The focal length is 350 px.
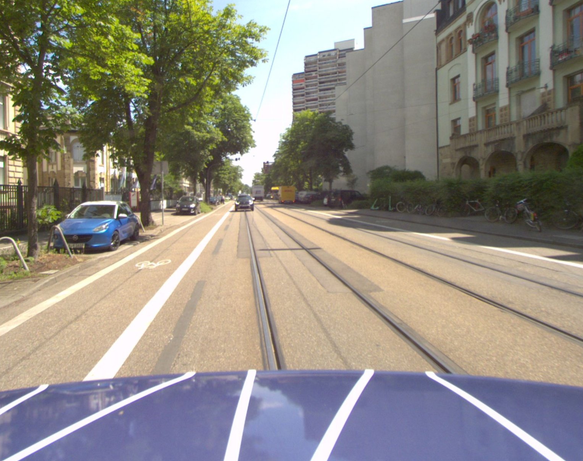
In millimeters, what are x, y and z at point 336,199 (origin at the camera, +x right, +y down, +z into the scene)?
(4193, -3257, 35633)

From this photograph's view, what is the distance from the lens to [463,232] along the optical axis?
48.0 feet

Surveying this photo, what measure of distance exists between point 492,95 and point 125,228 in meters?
24.8

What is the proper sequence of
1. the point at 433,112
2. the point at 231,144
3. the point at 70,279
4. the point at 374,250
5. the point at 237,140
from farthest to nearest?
the point at 237,140 → the point at 231,144 → the point at 433,112 → the point at 374,250 → the point at 70,279

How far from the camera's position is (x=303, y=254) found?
9.47m

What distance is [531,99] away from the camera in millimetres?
21699

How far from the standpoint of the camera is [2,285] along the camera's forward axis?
603cm

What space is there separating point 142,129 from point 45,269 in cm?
1105

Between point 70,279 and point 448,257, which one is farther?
point 448,257

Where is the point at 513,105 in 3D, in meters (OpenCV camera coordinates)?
(13.61, -7.86, 22.70)

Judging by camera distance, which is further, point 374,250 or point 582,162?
point 582,162

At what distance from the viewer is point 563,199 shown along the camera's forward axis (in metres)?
13.4

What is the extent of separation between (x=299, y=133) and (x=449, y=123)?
106 ft

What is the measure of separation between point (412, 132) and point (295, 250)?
106ft

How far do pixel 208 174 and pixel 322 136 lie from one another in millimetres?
15775

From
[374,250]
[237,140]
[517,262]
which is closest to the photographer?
[517,262]

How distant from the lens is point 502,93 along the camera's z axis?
23242 mm

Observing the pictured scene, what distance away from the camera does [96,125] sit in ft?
47.4

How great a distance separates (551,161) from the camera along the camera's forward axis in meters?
20.4

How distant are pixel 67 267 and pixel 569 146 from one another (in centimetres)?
2119

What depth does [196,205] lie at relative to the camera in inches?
1105

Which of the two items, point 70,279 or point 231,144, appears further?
point 231,144

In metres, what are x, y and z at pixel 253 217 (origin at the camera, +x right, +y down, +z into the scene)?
(-2.77, -0.92, 23.66)
